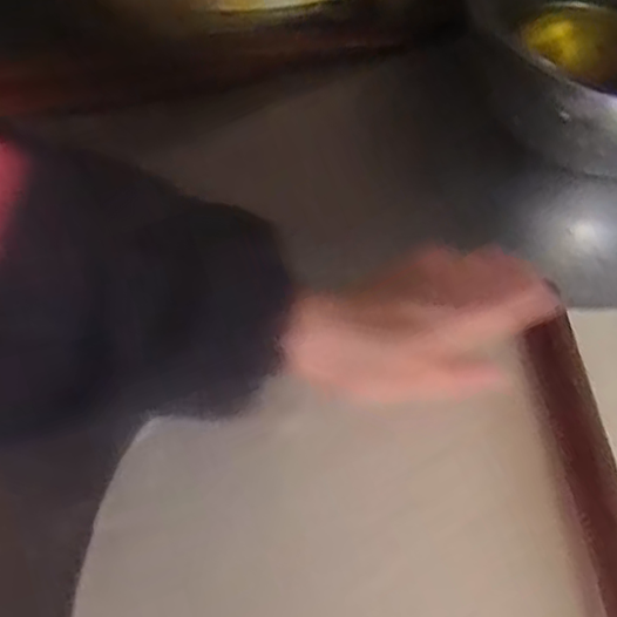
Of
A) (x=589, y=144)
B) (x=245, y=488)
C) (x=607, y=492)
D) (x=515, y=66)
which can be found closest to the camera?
(x=607, y=492)

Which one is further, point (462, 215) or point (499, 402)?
point (462, 215)

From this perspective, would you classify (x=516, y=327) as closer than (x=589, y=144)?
Yes

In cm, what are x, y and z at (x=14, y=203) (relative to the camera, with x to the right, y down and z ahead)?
(-10.8, -3.9, 29.4)

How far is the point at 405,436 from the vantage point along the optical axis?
447 millimetres

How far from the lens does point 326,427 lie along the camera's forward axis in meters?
0.454

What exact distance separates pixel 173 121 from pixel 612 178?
0.369 m

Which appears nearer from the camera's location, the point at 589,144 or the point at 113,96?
the point at 589,144

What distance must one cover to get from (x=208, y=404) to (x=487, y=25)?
1.375 ft

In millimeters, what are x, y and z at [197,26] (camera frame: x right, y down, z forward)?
(-95, -241, 656)

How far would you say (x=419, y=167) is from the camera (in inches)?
26.59

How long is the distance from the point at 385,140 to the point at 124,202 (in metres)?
0.386

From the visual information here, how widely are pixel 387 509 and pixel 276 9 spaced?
0.433 metres

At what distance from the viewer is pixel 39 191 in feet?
0.979

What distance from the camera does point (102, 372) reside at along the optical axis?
0.337m

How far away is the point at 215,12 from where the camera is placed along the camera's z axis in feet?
2.105

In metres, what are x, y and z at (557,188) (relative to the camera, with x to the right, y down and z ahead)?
(0.189, -0.091, 0.570)

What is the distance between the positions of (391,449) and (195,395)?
138mm

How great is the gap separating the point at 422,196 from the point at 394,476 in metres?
0.318

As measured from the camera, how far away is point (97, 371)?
13.22 inches

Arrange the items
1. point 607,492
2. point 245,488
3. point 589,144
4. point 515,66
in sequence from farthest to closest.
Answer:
point 515,66, point 589,144, point 245,488, point 607,492

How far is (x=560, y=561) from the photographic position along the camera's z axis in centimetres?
41.8

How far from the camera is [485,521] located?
43.2 centimetres
